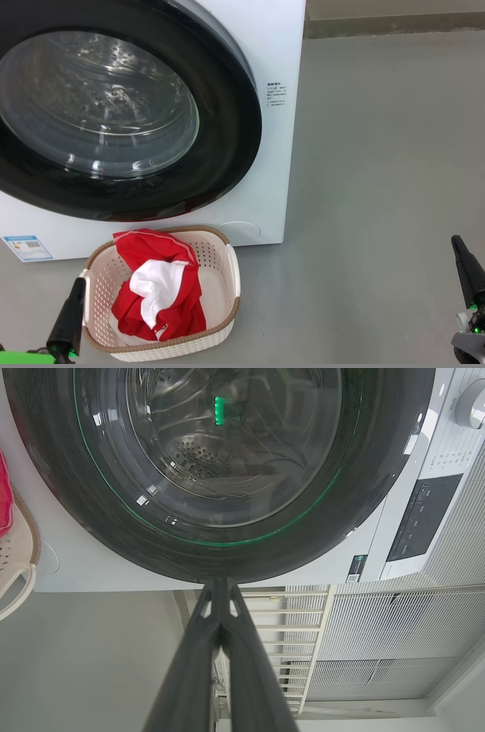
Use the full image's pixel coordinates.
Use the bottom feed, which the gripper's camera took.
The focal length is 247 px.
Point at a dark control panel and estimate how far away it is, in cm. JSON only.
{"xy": [424, 517], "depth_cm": 38.4}
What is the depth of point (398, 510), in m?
0.37
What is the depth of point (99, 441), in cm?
31.0
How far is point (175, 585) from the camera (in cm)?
47.1
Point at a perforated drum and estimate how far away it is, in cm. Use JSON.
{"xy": [199, 459], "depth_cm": 36.7}
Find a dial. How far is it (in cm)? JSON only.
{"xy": [482, 395], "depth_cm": 27.0}
